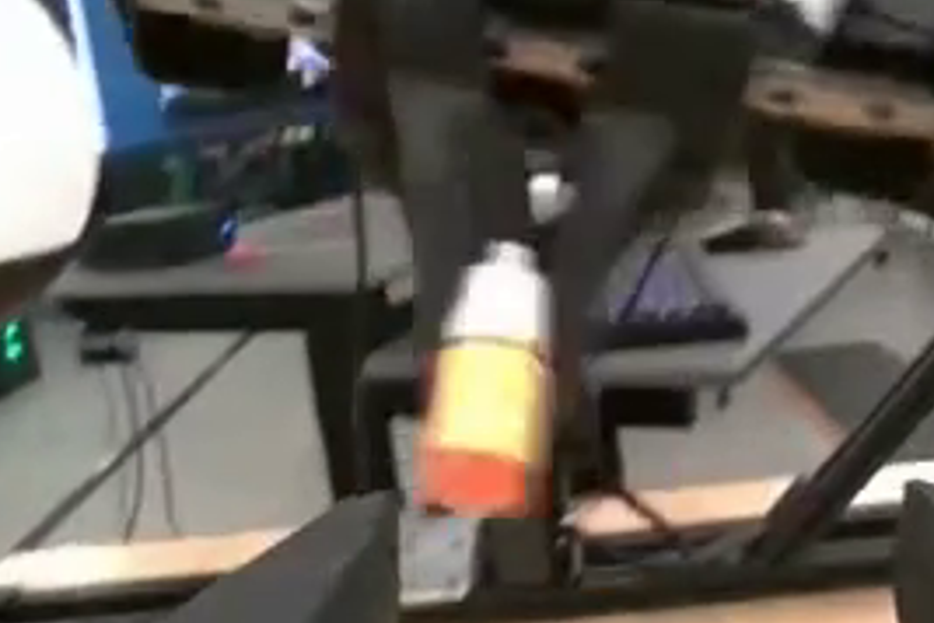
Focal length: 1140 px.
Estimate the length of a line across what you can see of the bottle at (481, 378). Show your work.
Actual size ≈ 1.9 cm
Edges: (431, 373), (549, 385)
Apparent size = √((549 - 431)² + (385 - 373)²) = 119 px
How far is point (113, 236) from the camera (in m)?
1.169
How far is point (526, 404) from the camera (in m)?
0.176
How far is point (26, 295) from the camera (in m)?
0.501
